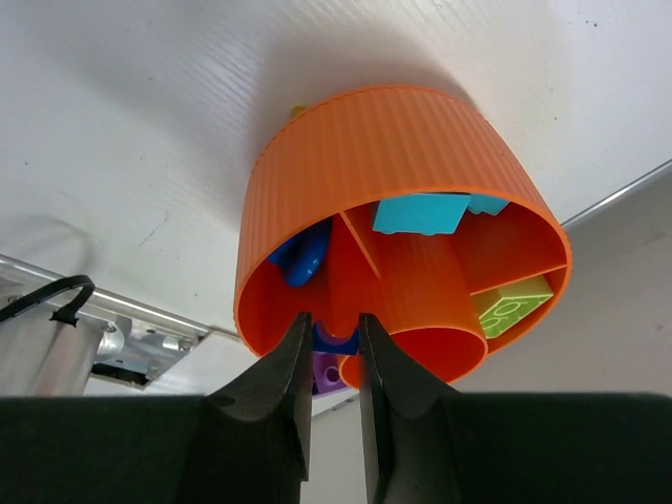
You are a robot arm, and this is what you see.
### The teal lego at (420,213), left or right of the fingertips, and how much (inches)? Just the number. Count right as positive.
+1.2

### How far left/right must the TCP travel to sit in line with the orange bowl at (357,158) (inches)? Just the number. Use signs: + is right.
+0.3

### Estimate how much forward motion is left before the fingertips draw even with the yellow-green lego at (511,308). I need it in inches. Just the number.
1.2

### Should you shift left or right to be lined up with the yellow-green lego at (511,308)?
right

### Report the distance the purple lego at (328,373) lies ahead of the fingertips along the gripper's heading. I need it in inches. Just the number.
0.4

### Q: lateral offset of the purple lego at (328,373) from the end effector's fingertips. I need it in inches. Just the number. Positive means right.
-0.2

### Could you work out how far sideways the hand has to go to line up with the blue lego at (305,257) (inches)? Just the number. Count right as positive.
-0.6

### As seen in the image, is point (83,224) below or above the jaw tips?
above

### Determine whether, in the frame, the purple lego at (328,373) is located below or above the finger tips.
below

